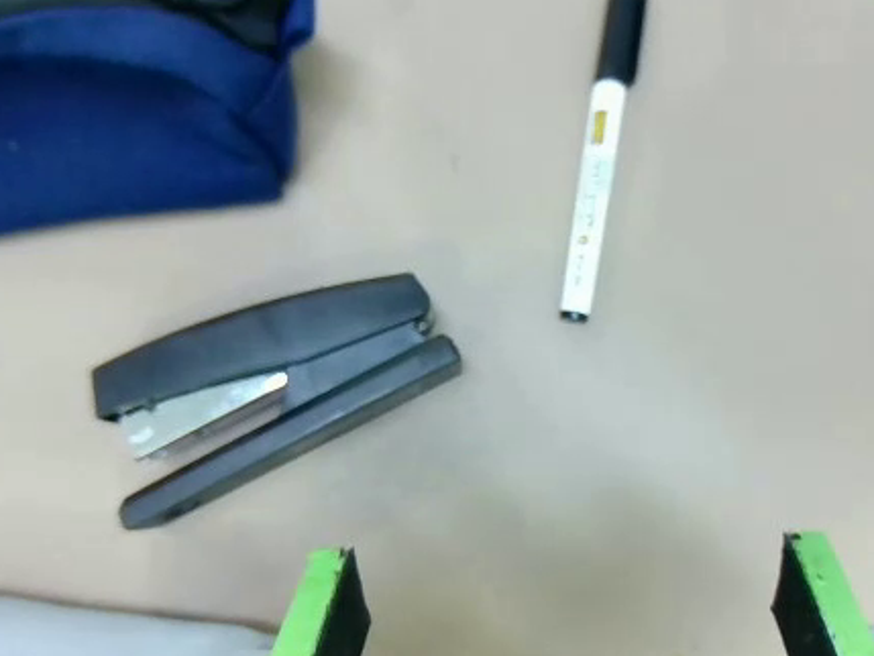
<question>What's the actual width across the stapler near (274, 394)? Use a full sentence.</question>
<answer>To grasp the stapler near (274, 394), the gripper must open about 5.0 centimetres.</answer>
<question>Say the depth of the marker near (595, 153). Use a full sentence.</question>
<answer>The marker near (595, 153) is at a depth of 25.6 centimetres.</answer>
